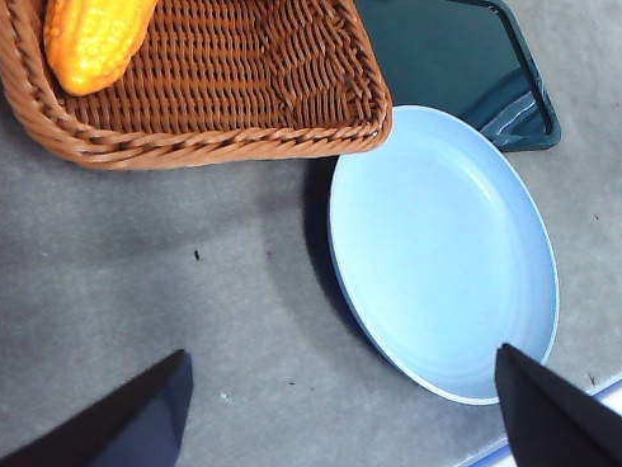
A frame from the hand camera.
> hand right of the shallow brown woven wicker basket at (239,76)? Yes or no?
Yes.
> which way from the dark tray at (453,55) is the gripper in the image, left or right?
left
